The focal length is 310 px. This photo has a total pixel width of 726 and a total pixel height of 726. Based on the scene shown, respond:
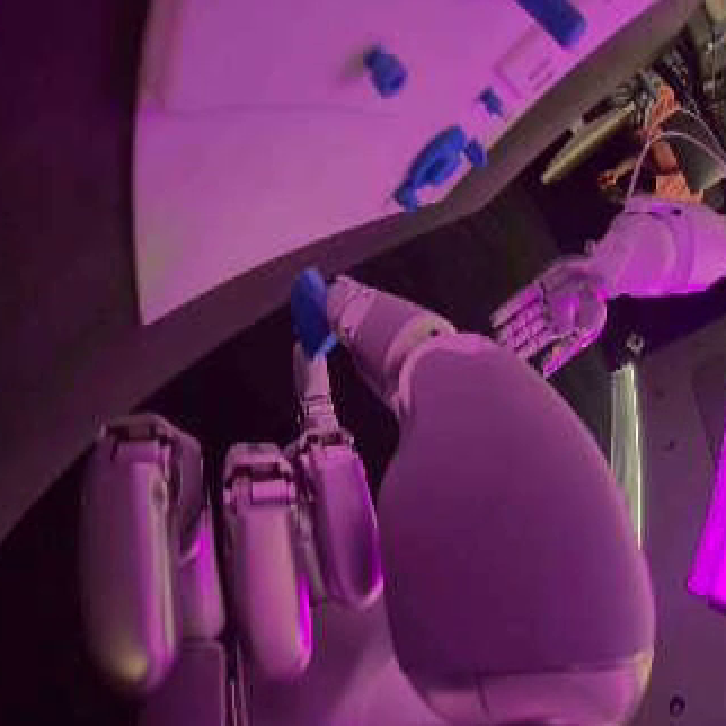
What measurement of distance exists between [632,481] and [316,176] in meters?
2.430

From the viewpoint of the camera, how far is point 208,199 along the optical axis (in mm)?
126

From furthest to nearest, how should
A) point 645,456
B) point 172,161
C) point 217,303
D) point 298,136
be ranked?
1. point 645,456
2. point 217,303
3. point 298,136
4. point 172,161

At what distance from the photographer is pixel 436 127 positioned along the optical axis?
0.216m

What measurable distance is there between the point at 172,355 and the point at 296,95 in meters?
0.182

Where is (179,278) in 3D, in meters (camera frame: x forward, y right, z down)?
(0.153, -0.102, -0.040)

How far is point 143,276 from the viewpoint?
0.127 m

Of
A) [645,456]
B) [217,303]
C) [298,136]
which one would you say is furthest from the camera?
[645,456]

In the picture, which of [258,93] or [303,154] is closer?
[258,93]

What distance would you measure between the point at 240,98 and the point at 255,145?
0.027 meters

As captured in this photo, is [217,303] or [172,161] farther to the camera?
[217,303]

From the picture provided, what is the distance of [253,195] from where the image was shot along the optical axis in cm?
14.7

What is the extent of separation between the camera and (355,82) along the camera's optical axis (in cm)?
12.2

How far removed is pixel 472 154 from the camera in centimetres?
28.9

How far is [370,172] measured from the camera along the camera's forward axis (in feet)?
0.713

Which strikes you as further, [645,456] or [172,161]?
[645,456]

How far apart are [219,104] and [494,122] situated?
296 millimetres

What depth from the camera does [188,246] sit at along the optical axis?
14.1 centimetres

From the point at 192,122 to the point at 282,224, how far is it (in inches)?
4.27

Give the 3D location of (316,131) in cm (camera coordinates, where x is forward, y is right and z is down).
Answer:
(13.8, -2.4, -9.2)

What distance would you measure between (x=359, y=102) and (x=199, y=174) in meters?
0.082

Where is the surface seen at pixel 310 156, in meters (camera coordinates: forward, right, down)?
(0.153, -0.029, -0.089)

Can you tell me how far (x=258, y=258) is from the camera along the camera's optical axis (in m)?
0.206
